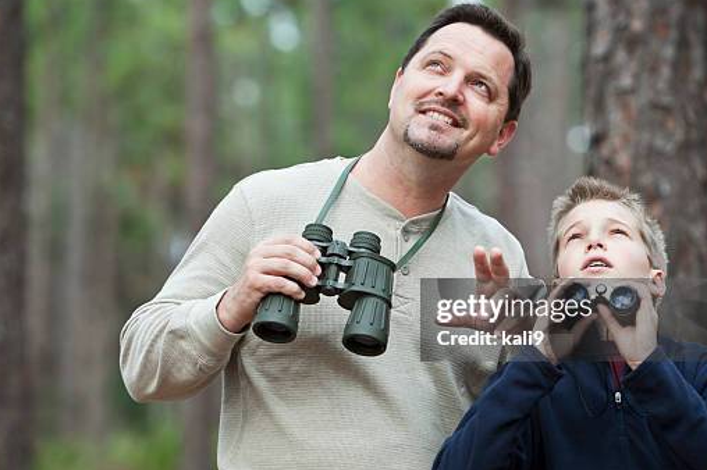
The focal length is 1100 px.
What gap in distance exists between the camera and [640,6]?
14.3 feet

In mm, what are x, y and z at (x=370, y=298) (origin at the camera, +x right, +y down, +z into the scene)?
(39, 144, 2490)

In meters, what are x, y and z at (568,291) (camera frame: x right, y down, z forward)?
(0.47, 0.12, 2.41)

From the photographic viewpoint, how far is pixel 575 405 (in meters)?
2.59

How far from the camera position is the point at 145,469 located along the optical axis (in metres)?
16.6

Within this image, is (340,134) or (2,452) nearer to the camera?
(2,452)

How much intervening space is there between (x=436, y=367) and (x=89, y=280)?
24.4m

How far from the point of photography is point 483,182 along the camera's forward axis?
1635 inches

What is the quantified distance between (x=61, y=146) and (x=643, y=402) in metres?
35.4

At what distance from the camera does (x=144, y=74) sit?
25.7 metres

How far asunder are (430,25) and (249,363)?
1.11m

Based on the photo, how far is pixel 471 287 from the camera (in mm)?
2484

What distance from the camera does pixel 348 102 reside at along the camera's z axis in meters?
30.0

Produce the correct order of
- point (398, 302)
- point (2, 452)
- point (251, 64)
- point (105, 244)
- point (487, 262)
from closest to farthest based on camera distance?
point (487, 262) < point (398, 302) < point (2, 452) < point (105, 244) < point (251, 64)

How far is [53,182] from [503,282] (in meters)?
30.2

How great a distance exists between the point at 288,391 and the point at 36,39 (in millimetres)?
22470

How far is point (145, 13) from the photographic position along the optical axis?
2434cm

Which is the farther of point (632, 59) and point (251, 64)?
point (251, 64)

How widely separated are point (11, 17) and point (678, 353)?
6.98 m

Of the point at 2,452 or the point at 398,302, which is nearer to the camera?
the point at 398,302

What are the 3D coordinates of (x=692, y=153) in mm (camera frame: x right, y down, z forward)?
(1344, -323, 4361)

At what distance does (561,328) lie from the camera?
2438 mm

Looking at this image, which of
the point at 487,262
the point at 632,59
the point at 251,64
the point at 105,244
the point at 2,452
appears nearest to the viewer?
the point at 487,262
